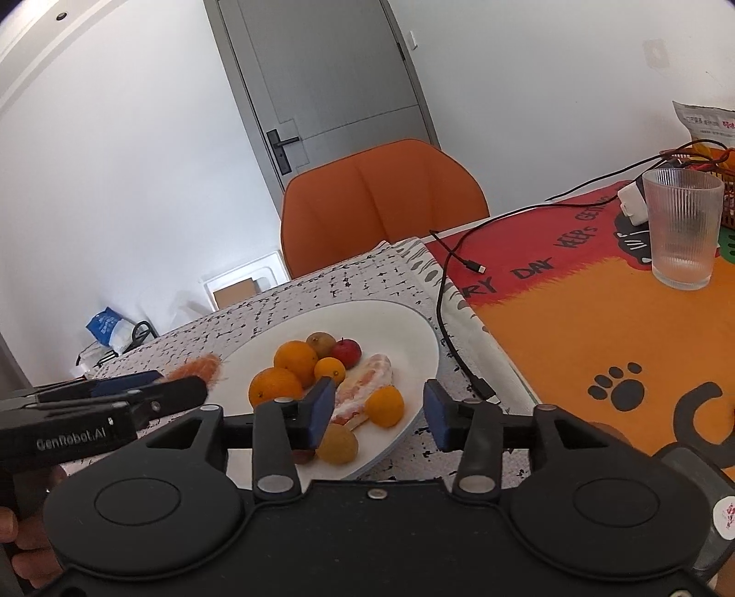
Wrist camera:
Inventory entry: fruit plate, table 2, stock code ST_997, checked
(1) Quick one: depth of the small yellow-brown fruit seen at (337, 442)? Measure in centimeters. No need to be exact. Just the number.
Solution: 19
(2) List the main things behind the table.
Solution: orange chair, grey door, white wall
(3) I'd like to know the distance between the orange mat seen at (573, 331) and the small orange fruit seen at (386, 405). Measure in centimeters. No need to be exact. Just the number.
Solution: 16
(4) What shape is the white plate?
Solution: round
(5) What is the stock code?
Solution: ST_997
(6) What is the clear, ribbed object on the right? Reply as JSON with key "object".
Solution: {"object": "drinking glass"}
